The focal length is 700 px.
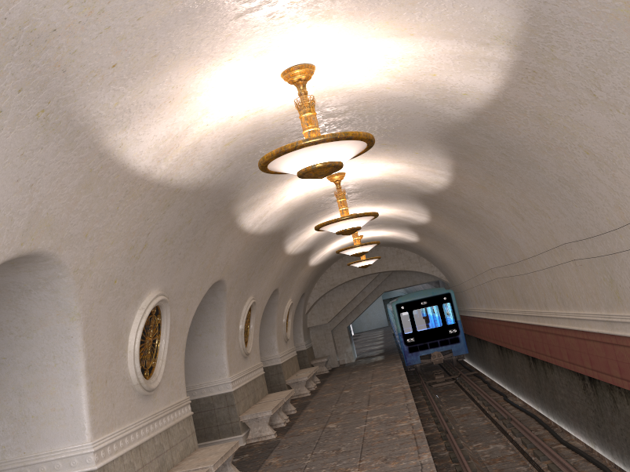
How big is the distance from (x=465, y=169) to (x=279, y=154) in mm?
4605

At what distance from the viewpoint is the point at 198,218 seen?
8.40 meters

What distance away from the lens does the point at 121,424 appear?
731 centimetres

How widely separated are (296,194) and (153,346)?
3599 millimetres

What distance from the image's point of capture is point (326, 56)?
5780mm

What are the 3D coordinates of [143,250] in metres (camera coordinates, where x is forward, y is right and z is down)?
(7.31, -1.82, 0.15)

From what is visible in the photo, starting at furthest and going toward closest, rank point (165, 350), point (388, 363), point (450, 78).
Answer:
point (388, 363), point (165, 350), point (450, 78)

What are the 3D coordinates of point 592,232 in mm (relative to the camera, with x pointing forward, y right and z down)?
(7776, 3066, -38)

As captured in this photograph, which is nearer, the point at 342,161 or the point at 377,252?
the point at 342,161

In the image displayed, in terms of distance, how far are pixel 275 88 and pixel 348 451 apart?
18.7 ft

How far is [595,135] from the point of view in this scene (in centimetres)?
588

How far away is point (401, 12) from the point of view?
500cm

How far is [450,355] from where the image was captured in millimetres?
24639

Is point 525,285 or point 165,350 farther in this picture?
point 525,285

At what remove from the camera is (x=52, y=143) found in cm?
462

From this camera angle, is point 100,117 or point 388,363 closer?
point 100,117

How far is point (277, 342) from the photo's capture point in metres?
18.4

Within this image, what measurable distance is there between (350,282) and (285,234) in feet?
40.9

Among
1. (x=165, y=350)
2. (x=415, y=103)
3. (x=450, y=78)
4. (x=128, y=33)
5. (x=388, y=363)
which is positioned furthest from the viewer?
(x=388, y=363)

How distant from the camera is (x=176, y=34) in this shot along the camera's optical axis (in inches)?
179

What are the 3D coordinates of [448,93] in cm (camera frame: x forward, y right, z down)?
(667, 126, -135)

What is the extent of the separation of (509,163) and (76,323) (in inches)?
200

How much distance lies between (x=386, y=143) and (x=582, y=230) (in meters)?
2.61
